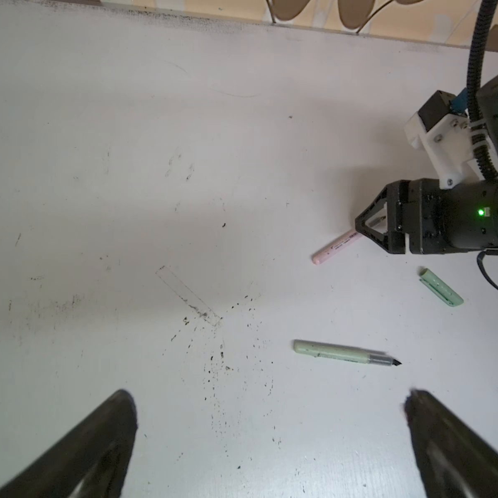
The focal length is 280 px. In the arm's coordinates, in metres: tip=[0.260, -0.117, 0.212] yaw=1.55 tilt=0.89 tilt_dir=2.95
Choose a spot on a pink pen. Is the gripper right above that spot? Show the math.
Pink pen: pixel (352, 234)
Going straight down, the gripper lands at: (228, 386)
Error right in the image ≈ 0.149 m
Error up in the image ≈ 0.165 m
Image right, in the arm's axes = (cos(yaw), sin(yaw)) = (cos(1.55), sin(1.55)) = (0.021, 1.000)
Image up, in the arm's axes = (-sin(yaw), cos(yaw)) = (-1.000, 0.021)
Move = error right × image right + error up × image up = 0.149 × (0.021, 1.000) + 0.165 × (-1.000, 0.021) = (-0.162, 0.152) m
Target = tip + move = (0.260, -0.117) + (-0.162, 0.152) = (0.098, 0.035) m
Length of the move = √((-0.162)² + 0.152²) = 0.222 m
Lined up (within 0.02 m)? 0.222 ≥ 0.02, so no
